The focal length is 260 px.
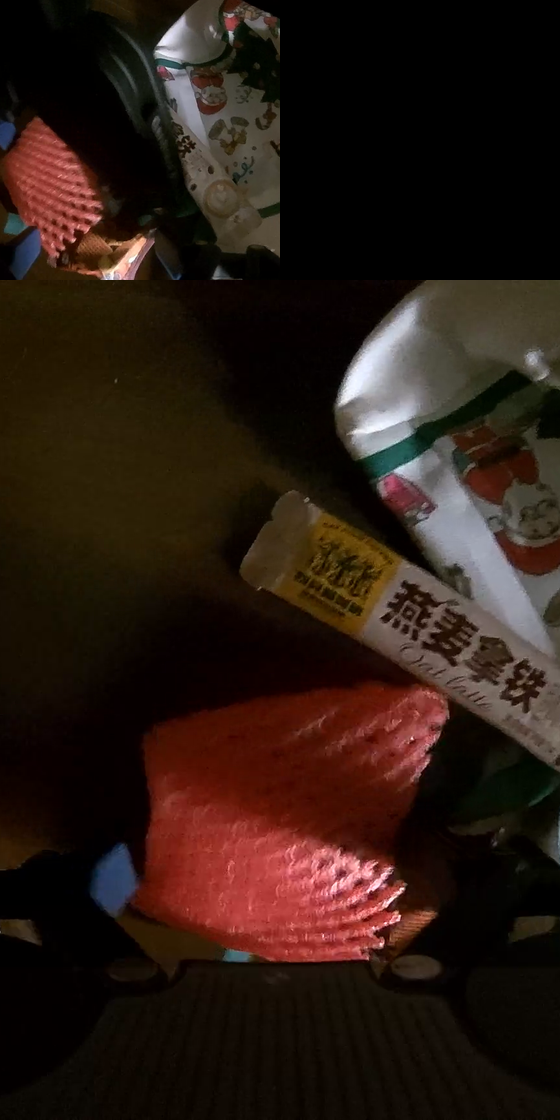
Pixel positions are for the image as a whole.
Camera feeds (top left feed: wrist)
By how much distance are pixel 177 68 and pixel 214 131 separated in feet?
0.20

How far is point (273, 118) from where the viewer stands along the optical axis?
160mm

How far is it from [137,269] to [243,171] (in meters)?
0.09

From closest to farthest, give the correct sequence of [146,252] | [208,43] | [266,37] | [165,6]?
[266,37] → [146,252] → [208,43] → [165,6]

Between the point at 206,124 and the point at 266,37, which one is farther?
the point at 206,124

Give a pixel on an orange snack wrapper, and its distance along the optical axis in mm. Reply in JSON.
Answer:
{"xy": [119, 261], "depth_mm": 144}

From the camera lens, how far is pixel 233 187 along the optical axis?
153mm

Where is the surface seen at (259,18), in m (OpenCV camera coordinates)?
(0.075, -0.075, 0.135)

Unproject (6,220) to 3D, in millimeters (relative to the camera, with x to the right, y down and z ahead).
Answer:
(-106, 63, 182)

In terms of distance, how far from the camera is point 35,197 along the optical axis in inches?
6.19

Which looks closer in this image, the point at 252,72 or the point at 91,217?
the point at 91,217

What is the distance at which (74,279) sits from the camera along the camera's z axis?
166 mm

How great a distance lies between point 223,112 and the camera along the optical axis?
0.586 feet

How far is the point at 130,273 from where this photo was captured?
15.1cm

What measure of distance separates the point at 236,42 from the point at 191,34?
4.5 cm

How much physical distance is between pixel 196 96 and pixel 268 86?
5.5 centimetres

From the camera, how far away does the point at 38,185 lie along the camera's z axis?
0.16 meters

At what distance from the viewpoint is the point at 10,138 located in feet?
0.55
